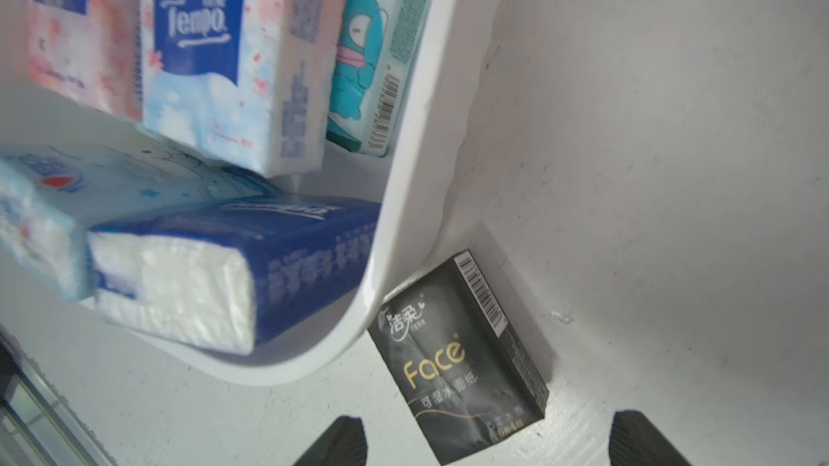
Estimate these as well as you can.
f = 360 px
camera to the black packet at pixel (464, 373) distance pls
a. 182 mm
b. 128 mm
b.

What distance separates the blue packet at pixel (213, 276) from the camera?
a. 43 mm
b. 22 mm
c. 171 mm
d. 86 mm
d.

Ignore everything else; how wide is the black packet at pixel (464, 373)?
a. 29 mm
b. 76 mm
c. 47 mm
c.

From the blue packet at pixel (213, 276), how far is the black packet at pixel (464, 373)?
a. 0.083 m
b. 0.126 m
a.

